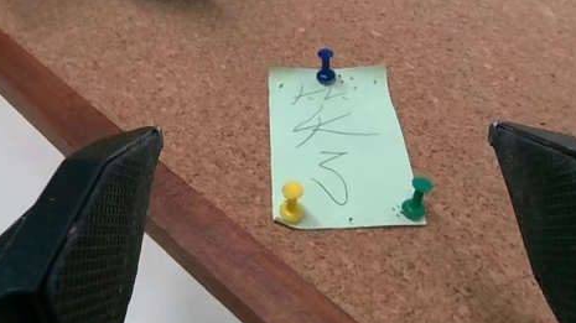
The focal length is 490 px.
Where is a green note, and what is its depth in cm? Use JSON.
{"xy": [338, 145], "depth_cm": 18.4}
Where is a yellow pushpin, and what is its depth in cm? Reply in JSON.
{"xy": [291, 213], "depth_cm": 15.7}
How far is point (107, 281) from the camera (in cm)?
7.0
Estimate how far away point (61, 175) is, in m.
0.07
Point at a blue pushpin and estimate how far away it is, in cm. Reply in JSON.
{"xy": [325, 74], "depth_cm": 20.8}
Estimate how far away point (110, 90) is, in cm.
20.3
